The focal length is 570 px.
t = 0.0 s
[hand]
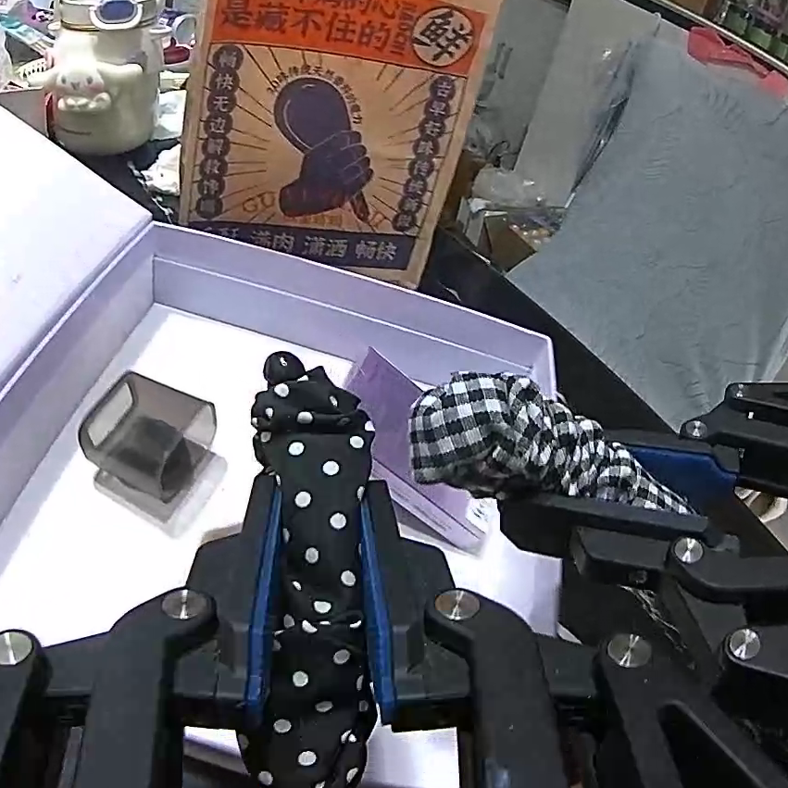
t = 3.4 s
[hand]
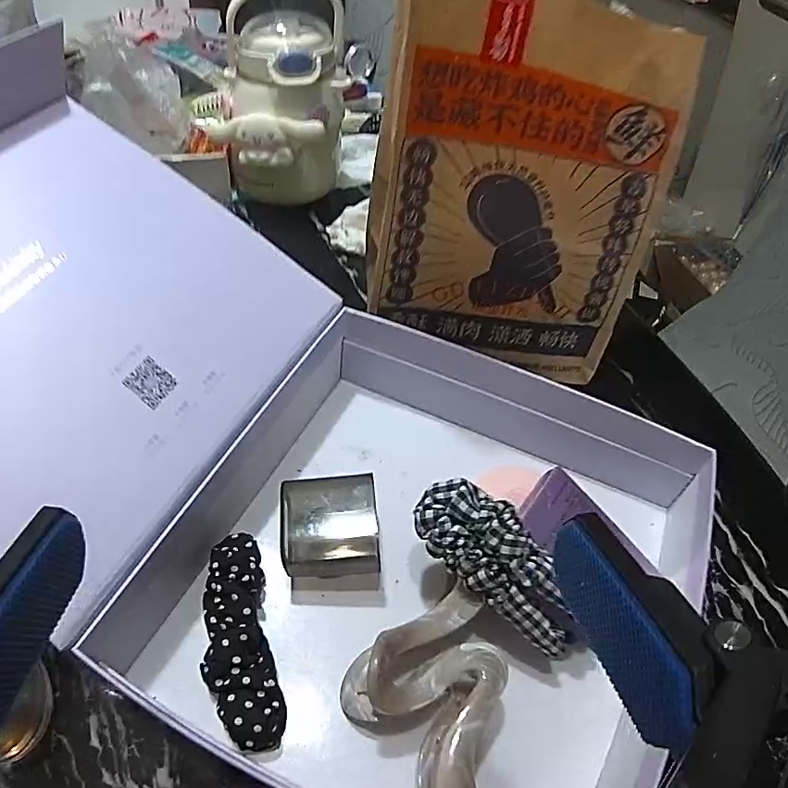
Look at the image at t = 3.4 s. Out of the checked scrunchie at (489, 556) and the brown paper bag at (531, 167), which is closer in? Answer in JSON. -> {"estimate": "checked scrunchie"}
